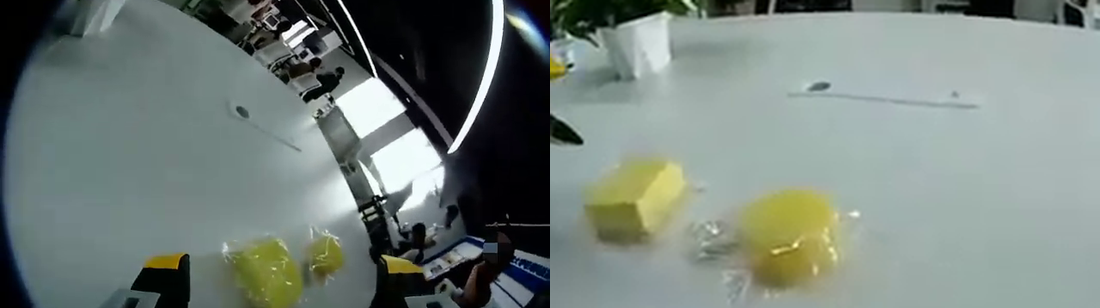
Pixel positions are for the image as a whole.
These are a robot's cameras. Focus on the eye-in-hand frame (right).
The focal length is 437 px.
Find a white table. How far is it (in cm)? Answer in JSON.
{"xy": [1053, 245], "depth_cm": 33.2}
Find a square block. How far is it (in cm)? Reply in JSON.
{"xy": [637, 199], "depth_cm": 36.5}
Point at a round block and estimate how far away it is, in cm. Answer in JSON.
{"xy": [788, 236], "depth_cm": 31.7}
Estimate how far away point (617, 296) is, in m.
0.317
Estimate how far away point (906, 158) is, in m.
0.471
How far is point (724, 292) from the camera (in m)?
0.319
